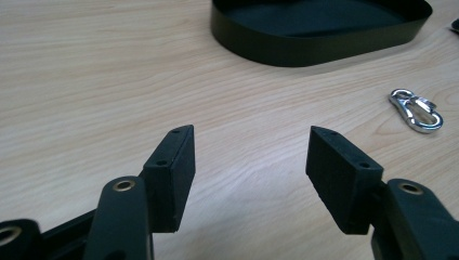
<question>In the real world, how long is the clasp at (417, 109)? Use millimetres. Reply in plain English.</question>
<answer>A ruler laid along the clasp at (417, 109) would read about 47 millimetres.</answer>
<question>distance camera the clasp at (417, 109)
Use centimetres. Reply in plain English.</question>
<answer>The camera is separated from the clasp at (417, 109) by 19.7 centimetres.</answer>
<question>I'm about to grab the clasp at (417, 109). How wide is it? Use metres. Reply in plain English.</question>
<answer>Edge to edge, the clasp at (417, 109) spans 0.024 metres.</answer>
